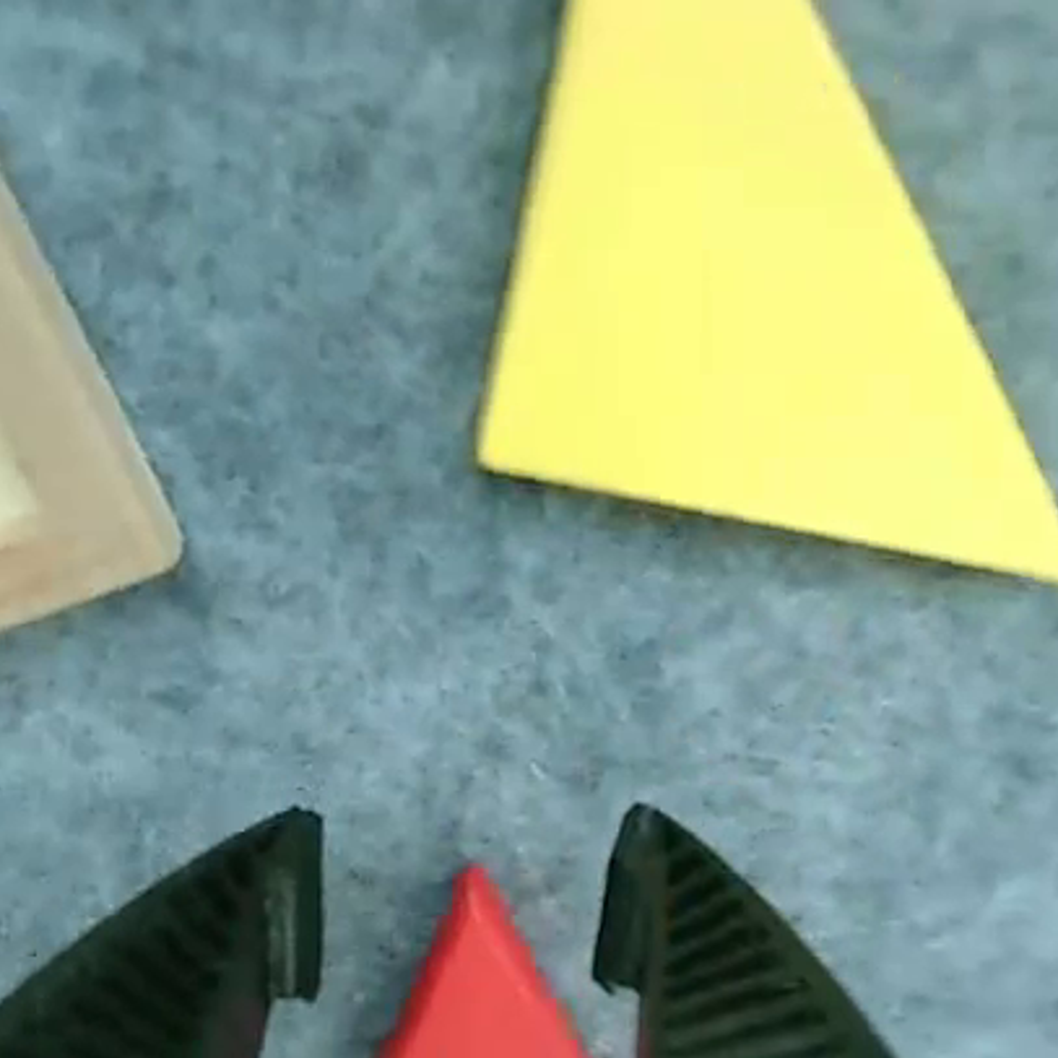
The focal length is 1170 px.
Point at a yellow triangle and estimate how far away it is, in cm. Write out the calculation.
Position in the image: (736, 339)
Endpoints: (777, 526), (861, 105)
Span in pixels = sqrt((861 - 777)**2 + (526 - 105)**2) = 429 px
True span ~ 4.0 cm
Distance from the camera = focal length * true span / span in pixels = 1170 * 4.0 / 429 = 10.9 cm
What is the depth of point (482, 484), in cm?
13.2
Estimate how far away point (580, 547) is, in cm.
13.5
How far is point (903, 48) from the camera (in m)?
0.11
